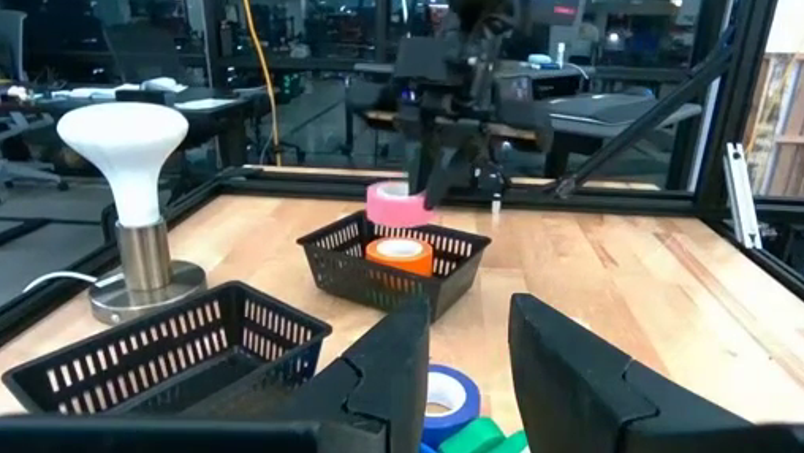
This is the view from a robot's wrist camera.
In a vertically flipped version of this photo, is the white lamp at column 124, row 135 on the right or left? Left.
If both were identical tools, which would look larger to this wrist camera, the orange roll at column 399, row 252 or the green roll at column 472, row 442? The green roll.
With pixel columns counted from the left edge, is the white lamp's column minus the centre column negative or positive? Negative.
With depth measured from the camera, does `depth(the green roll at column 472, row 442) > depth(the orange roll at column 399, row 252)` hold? No.
